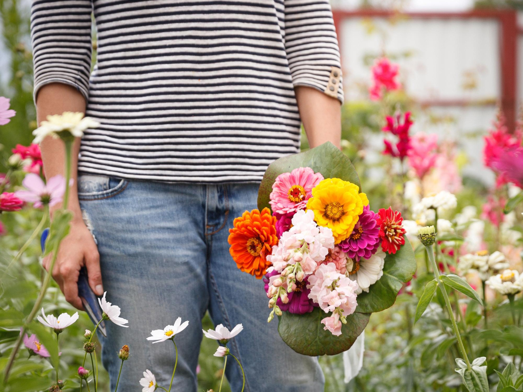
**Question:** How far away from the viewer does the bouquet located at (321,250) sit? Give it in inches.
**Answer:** Approximately 39.4 in

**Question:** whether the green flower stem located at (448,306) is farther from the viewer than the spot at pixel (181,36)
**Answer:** No

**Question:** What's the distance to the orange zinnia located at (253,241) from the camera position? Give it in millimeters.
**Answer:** Approximately 1075 mm

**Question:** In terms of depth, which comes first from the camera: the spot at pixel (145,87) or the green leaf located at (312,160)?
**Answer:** The green leaf located at (312,160)

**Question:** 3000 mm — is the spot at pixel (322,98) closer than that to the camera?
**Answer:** Yes

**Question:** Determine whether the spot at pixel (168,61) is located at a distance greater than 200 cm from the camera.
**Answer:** No

